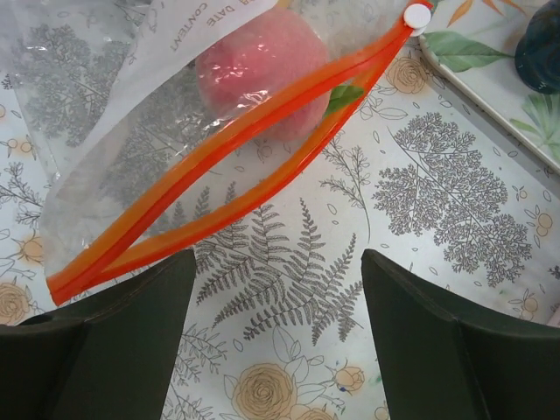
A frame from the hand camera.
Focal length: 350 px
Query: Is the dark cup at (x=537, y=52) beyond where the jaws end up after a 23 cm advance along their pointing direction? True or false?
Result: False.
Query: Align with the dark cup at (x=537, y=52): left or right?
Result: I'd say right.
